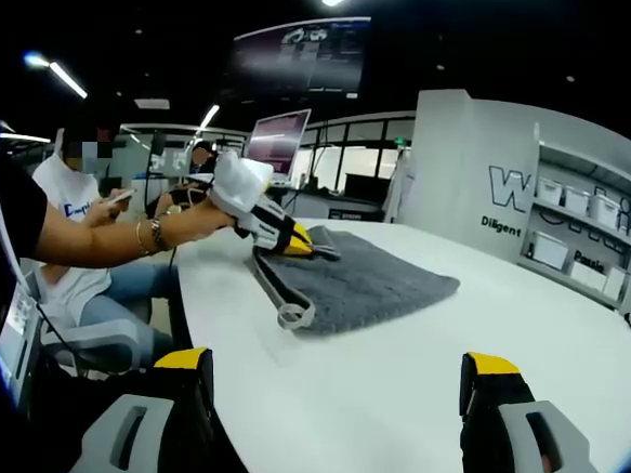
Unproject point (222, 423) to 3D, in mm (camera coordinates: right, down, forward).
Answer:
(-62, 116, 99)

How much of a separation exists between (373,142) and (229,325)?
457.6cm

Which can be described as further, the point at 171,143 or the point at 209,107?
the point at 171,143

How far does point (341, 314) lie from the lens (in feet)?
0.782

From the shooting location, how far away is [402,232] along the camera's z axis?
102.2cm

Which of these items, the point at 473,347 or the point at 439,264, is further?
the point at 439,264

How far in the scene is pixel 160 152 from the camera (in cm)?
288.0

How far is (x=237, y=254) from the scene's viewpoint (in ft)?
1.325

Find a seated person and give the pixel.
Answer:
(78, 196)

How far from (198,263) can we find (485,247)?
9.358 feet

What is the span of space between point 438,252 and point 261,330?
27.17 inches

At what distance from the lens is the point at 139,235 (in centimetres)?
26.9

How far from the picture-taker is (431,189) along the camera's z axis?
2.631 meters

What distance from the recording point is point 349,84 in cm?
57.9

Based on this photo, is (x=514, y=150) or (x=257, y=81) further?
(x=514, y=150)

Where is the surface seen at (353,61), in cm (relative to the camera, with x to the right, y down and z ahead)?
(10.5, -55.3, 55.6)

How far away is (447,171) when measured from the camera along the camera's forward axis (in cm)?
246.2

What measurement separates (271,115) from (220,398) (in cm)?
92.6
